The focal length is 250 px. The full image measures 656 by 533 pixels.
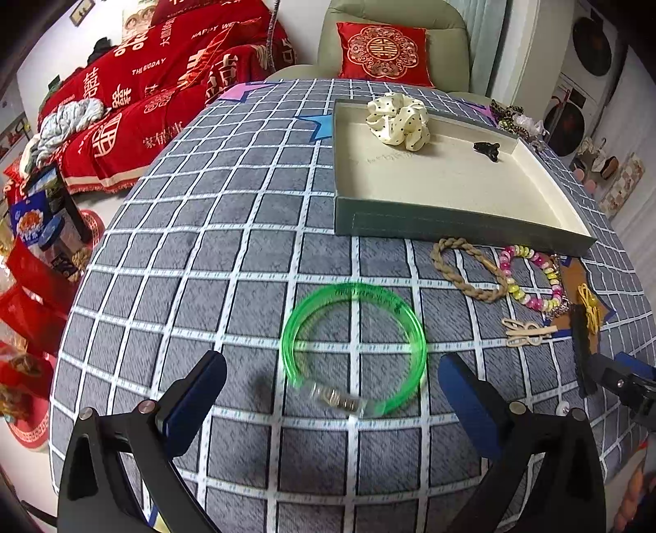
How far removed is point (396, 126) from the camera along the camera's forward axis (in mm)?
228

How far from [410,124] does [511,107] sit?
0.439 meters

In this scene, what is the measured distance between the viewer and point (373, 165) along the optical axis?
22.3 centimetres

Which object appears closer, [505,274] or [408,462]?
[408,462]

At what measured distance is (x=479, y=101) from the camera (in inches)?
27.79

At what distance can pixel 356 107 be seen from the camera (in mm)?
263

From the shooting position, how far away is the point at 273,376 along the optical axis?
12.6 centimetres

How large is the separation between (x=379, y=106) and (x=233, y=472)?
1.103 feet

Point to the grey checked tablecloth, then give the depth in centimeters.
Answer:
[205, 246], 17.0 centimeters

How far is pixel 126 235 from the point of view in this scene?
17.5 cm

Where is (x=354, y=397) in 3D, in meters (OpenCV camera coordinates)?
(0.012, 0.060, 0.121)

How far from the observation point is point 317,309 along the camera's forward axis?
14.8 cm

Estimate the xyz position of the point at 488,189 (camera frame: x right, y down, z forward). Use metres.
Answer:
(0.167, -0.097, 0.219)

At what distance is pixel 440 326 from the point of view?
0.471 feet

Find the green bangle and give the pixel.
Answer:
(354, 345)

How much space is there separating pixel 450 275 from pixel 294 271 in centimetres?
10.2

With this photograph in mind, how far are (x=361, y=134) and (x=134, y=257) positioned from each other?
0.267 meters

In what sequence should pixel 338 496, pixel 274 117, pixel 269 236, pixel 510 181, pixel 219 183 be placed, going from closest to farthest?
1. pixel 338 496
2. pixel 269 236
3. pixel 219 183
4. pixel 510 181
5. pixel 274 117

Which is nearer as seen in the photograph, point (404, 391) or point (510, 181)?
point (404, 391)
